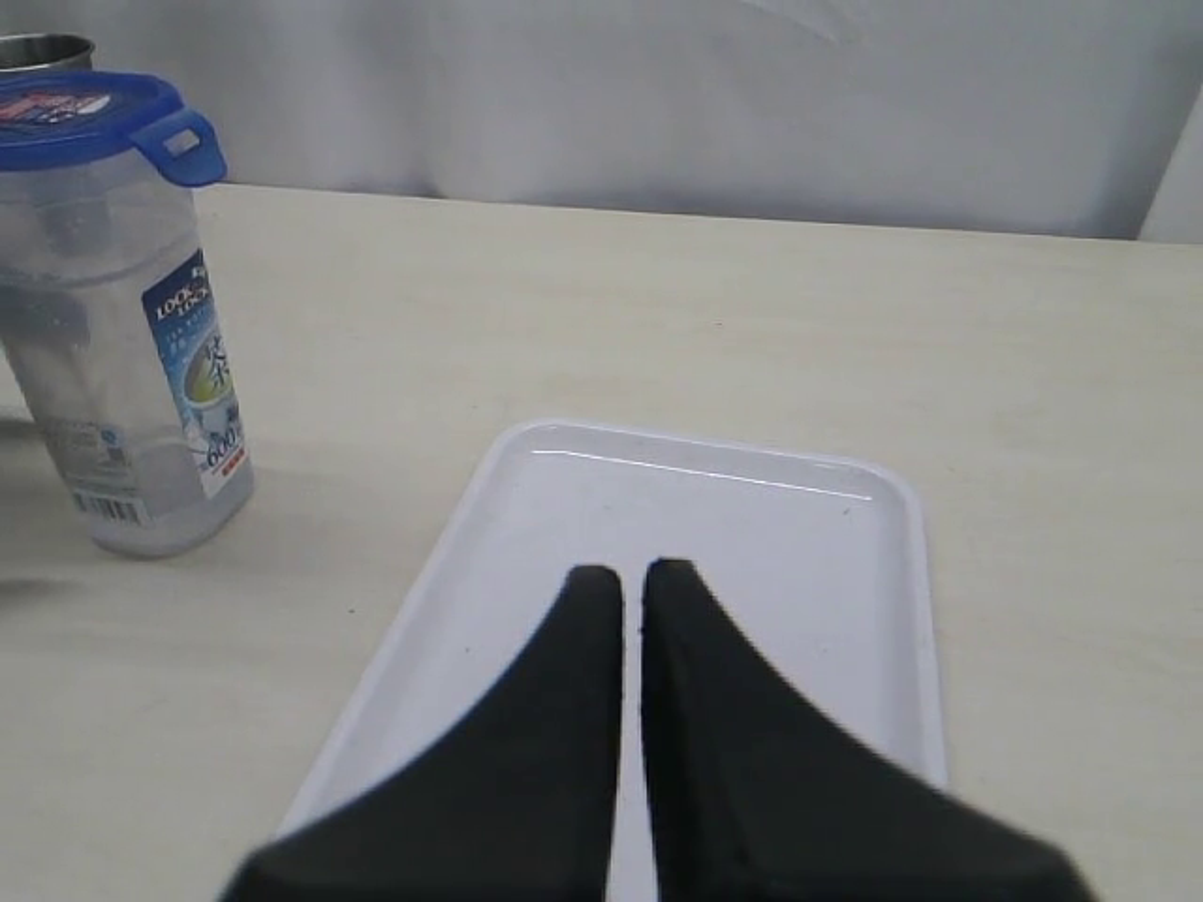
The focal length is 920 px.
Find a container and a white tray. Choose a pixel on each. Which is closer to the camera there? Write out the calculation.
Container: at (109, 337), depth ≈ 31.9 cm
White tray: at (803, 544), depth ≈ 40.3 cm
Depths: 31.9 < 40.3
Closer to the camera: container
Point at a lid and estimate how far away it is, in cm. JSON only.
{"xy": [64, 117], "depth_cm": 28.6}
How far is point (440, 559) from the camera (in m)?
0.378
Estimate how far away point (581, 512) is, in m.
0.416
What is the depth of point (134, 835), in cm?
28.9
